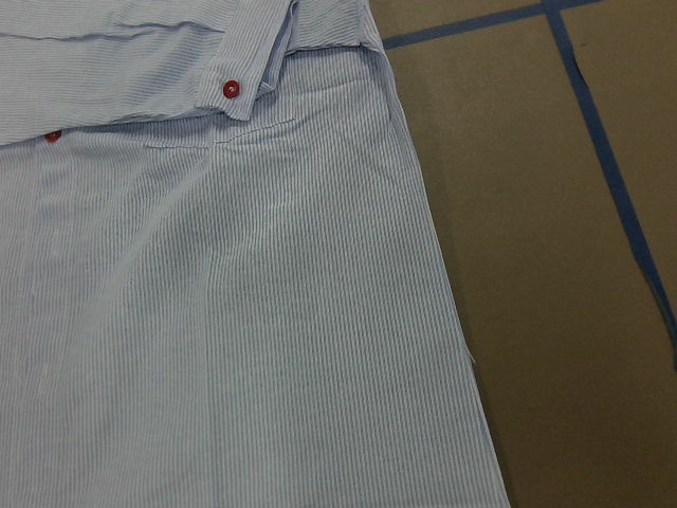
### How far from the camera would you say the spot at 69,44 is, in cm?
39.5 centimeters

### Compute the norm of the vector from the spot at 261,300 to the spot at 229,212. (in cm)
6.8 centimeters

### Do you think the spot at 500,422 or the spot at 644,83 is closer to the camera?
the spot at 500,422

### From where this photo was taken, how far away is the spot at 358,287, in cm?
30.6 centimeters

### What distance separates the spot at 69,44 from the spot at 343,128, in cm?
24.2 centimeters

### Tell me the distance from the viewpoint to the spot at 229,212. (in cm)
33.5 centimeters

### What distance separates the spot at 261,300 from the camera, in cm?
31.2 centimeters

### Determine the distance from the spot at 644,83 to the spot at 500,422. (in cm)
24.0 centimeters

